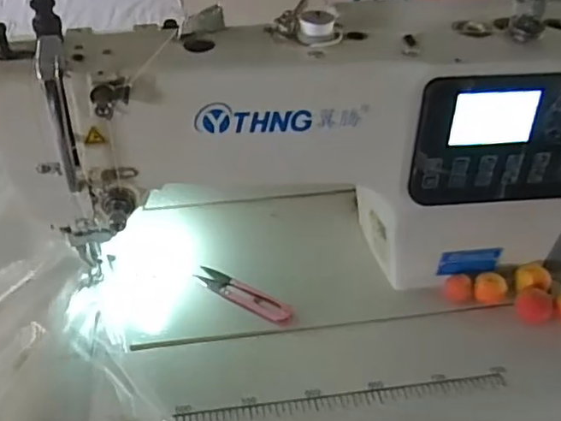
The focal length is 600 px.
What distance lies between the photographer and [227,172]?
1.476 feet

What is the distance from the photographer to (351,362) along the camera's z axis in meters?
0.491

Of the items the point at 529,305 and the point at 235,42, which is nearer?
the point at 235,42

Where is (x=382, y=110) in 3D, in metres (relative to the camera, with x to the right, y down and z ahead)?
(0.071, -0.070, 0.430)

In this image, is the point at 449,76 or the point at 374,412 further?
the point at 374,412

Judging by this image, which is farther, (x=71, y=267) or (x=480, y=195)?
(x=71, y=267)

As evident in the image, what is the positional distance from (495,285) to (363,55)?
24.5 cm

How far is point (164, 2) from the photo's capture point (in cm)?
262.1

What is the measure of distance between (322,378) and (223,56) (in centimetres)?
26.0

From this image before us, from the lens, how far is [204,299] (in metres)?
0.535

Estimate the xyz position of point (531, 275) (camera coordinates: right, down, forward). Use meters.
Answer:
(0.220, 0.057, 0.543)

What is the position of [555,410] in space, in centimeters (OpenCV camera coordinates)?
(23.6, 17.3, 53.2)

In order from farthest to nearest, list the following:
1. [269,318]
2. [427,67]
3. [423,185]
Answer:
[269,318] > [423,185] > [427,67]

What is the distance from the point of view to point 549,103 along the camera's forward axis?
1.442 feet

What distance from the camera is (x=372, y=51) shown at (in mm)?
428

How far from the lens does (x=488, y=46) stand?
42.9cm

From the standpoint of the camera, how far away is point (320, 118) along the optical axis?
1.410 feet

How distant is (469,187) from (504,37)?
112mm

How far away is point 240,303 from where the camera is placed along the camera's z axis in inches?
20.95

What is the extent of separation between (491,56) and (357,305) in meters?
0.250

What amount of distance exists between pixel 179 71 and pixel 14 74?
112mm

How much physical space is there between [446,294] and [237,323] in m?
0.189

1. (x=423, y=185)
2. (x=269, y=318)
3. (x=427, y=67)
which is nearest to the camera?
(x=427, y=67)
